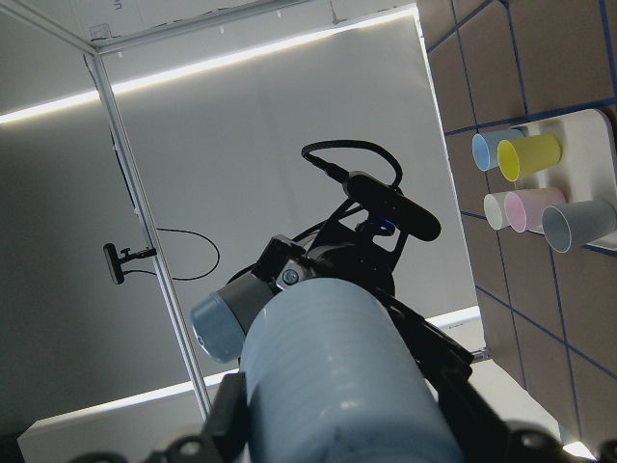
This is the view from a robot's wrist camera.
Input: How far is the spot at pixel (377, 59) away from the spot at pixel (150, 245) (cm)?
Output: It's about 160.0 centimeters.
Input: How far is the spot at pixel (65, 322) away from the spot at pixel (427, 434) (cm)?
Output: It's about 287.4 centimeters.
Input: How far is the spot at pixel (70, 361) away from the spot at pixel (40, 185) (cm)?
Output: It's about 102.1 centimeters.
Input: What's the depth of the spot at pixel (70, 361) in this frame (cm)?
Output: That's 260.1 centimeters.
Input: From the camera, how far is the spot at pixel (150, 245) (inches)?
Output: Somewhere near 52.7 inches.
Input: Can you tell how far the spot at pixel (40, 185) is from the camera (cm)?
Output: The depth is 243.2 centimeters.
